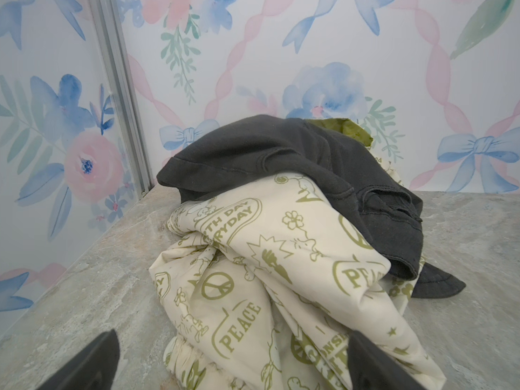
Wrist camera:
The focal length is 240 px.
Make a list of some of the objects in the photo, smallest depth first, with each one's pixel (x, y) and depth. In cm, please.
dark gray garment: [230, 156], 25.4 cm
olive green cloth: [347, 127], 44.4 cm

